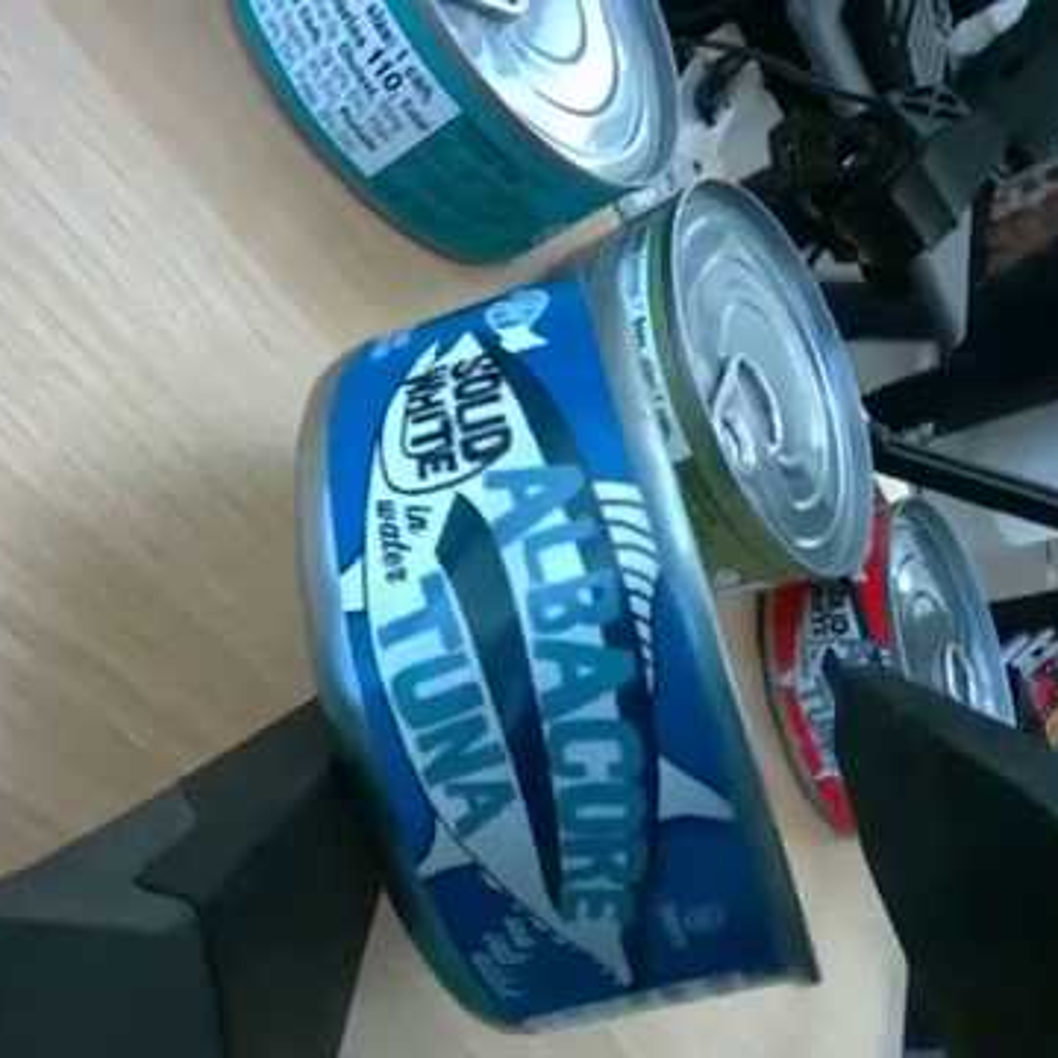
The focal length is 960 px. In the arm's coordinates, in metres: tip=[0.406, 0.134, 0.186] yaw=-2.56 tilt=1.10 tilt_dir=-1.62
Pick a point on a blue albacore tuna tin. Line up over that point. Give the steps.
Blue albacore tuna tin: pixel (545, 736)
Going straight down, the gripper lands at: (401, 755)
Error right in the image ≈ -0.031 m (measured in the arm's xy plane; from this camera angle, the point appears right of the landing spot)
Error up in the image ≈ -0.012 m
Image right, in the arm's axes = (cos(yaw), sin(yaw)) = (cos(-2.56), sin(-2.56)) = (-0.836, -0.549)
Image up, in the arm's axes = (-sin(yaw), cos(yaw)) = (0.549, -0.836)
Move = error right * image right + error up * image up = -0.031 * (-0.836, -0.549) + (-0.012) * (0.549, -0.836) = (0.019, 0.027) m
New position = tip + move = (0.406, 0.134) + (0.019, 0.027) = (0.425, 0.161) m
Distance to move = sqrt(0.019^2 + 0.027^2) = 0.033 m
Lined up already (within 0.02 m)? 0.033 >= 0.02, so no
